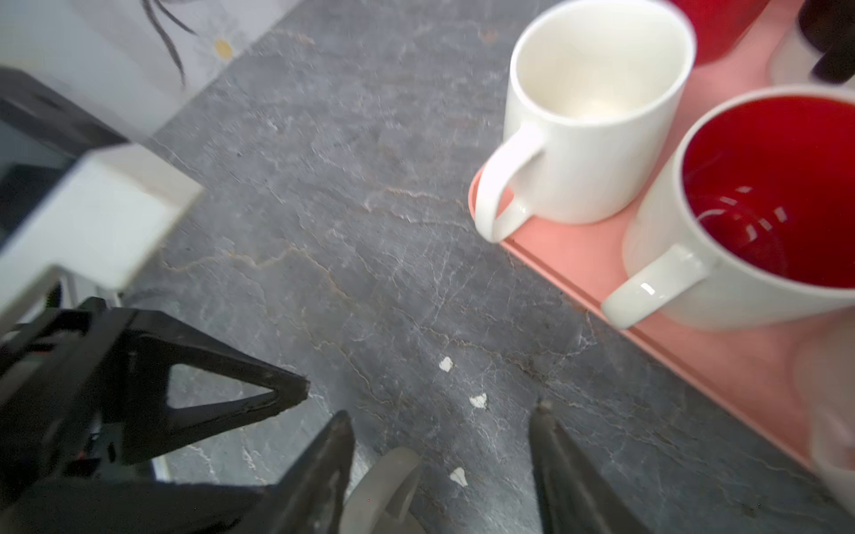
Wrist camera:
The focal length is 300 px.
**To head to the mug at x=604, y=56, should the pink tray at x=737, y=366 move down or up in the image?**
up

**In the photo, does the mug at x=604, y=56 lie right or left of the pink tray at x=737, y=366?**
left

